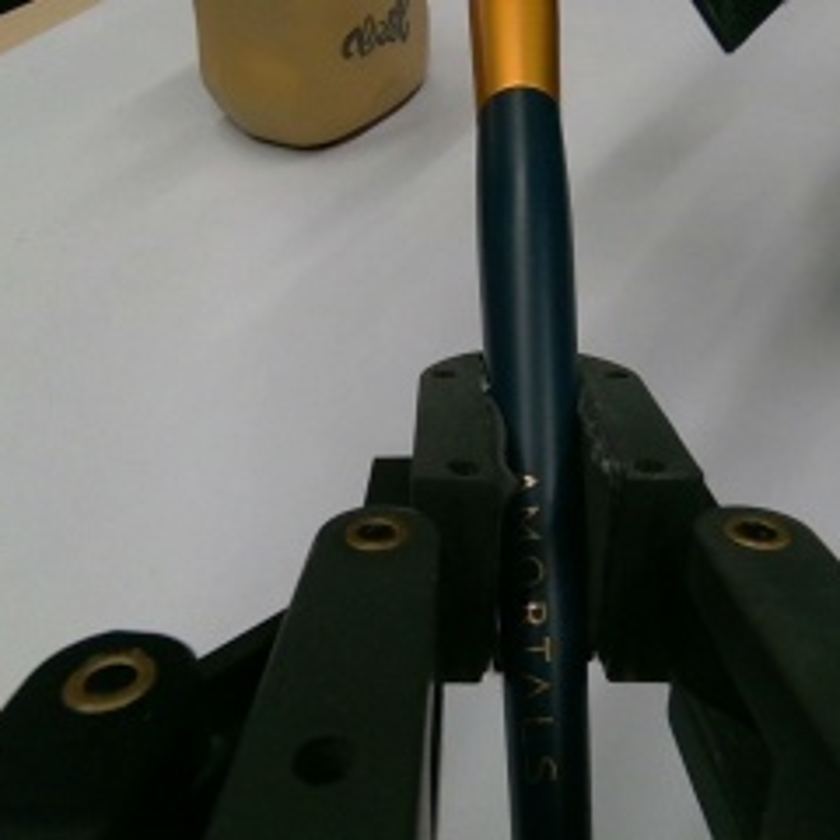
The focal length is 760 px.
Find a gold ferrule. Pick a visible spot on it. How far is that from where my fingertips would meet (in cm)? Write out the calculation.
Where the fingertips would meet: pixel (540, 433), depth ≈ 11.2 cm
Gold ferrule: pixel (516, 40), depth ≈ 10.0 cm
Forward = object depth - fingertip depth = 10.0 - 11.2 = -1.2 cm
Right of the fingertips ≈ -0.4 cm
Down from the fingertips ≈ -5.2 cm
Total distance = √(forward² + right² + down²) = √((-1.2)² + (-0.4)² + (-5.2)²) = 5.4 cm
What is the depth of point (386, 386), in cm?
19.7
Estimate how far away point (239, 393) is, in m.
0.198
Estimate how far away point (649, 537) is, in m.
0.077
